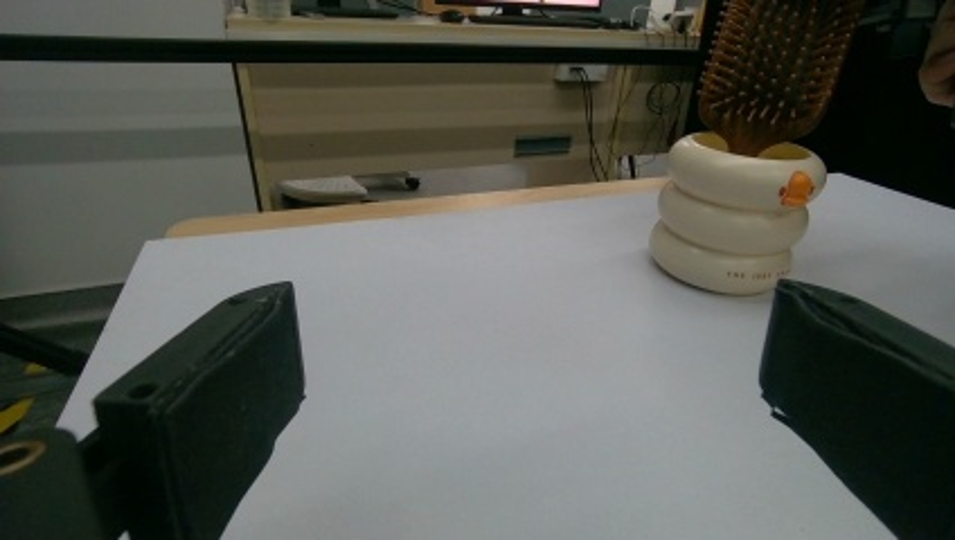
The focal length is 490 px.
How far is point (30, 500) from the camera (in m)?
0.046
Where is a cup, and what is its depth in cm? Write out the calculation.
Pixel: (735, 214)
Endpoints: (716, 293), (750, 155)
Size in the image = sqrt((750 - 716)^2 + (293 - 155)^2) = 142 px
Real size: about 9.7 cm
Depth = focal length * real size / size in the image = 490 * 9.7 / 142 = 33.5 cm
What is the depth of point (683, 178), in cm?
34.1
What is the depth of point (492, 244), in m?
0.413
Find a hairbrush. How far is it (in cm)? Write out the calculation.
Pixel: (773, 68)
Endpoints: (712, 45), (833, 89)
Size in the image = sqrt((833 - 712)^2 + (89 - 45)^2) = 129 px
Real size: about 8.3 cm
Depth = focal length * real size / size in the image = 490 * 8.3 / 129 = 31.5 cm
